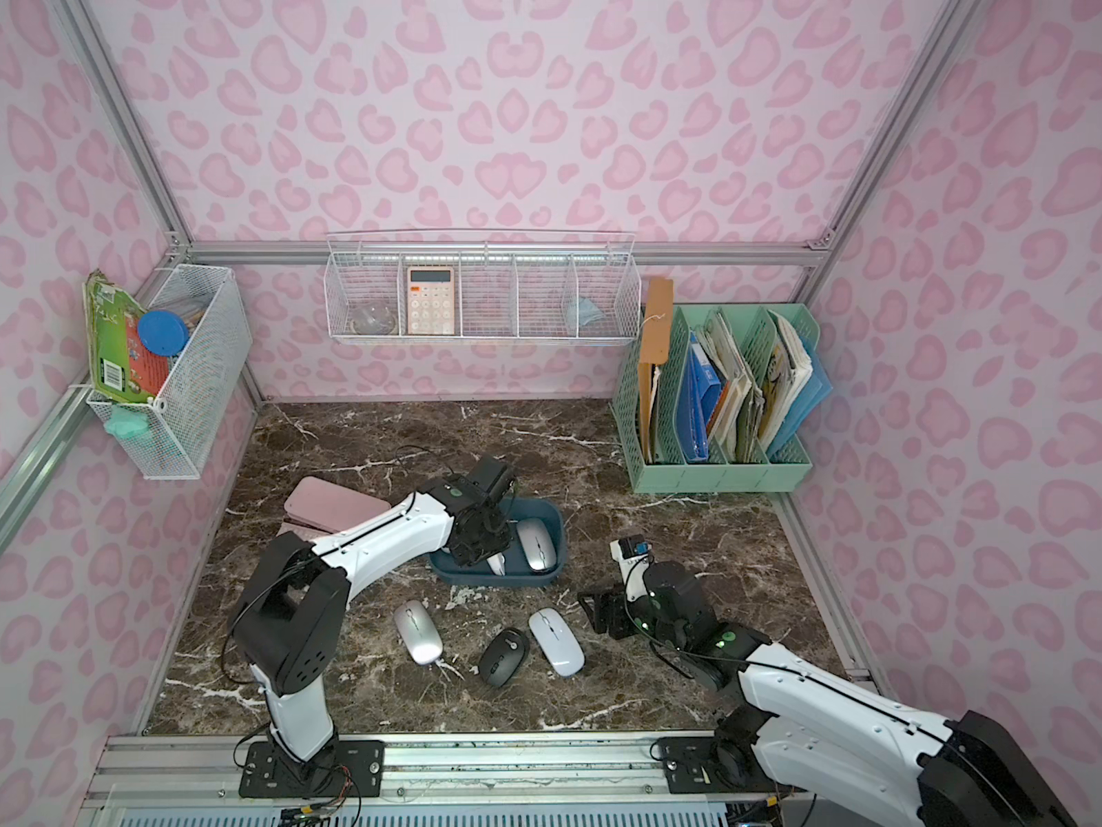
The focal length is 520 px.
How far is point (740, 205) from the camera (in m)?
0.928
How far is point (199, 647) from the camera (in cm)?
87.1
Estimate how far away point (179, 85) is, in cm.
77.8
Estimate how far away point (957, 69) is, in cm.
72.8
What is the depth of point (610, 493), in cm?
105.8
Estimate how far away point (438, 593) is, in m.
0.925
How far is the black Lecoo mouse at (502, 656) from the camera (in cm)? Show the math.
Actual span: about 9.4 cm
Endpoints: (487, 683), (517, 629)
Apparent span = sqrt((517 - 487)^2 + (683 - 629)^2) = 62 px
Depth = focal length * actual span / apparent span = 520 * 9.4 / 62 = 78.8 cm
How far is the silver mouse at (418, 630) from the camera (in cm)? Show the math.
Actual span: about 11.6 cm
Endpoints: (403, 599), (434, 662)
Apparent span = sqrt((434 - 403)^2 + (662 - 599)^2) = 70 px
Depth = focal length * actual span / apparent span = 520 * 11.6 / 70 = 86.2 cm
